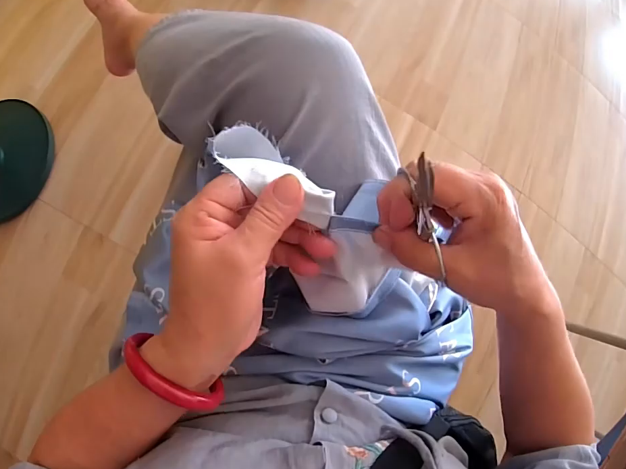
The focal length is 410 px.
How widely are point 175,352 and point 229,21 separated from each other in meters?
0.265

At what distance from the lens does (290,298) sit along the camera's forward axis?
324 millimetres

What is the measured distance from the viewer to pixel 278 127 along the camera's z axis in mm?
282

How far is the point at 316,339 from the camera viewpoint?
1.001 feet

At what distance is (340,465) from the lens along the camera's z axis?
0.232 m

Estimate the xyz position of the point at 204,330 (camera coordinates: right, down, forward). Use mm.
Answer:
(-57, 51, 208)

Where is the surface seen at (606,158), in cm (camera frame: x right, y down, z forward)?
(100.2, -27.2, 112.4)

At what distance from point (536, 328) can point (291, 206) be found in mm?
176

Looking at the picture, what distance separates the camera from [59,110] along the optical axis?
0.808 meters

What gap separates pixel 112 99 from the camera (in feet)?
2.680

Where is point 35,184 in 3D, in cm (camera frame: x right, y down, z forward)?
(-61.7, -12.5, 77.3)

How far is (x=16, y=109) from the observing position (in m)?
0.769

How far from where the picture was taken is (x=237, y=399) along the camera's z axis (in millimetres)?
298

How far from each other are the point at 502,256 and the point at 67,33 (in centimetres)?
110.2

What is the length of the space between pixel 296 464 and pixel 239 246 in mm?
140

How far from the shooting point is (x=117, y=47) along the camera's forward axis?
1.618 feet

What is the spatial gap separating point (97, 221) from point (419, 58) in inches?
35.20
